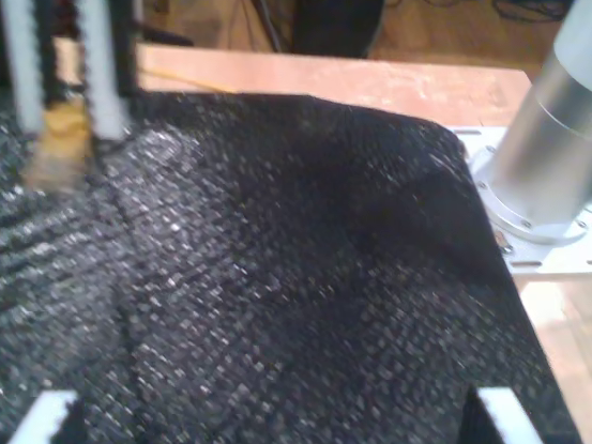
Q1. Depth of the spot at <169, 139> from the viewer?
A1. 50.3 cm

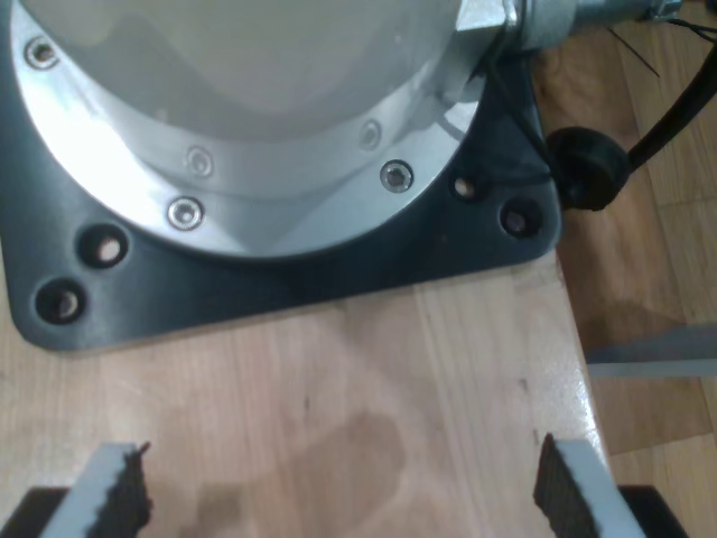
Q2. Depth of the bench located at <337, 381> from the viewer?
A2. 18.3 cm

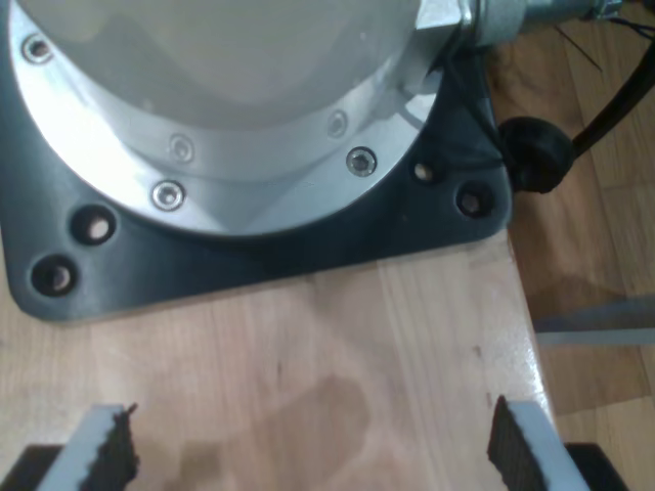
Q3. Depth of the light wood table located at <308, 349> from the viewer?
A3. 18.3 cm

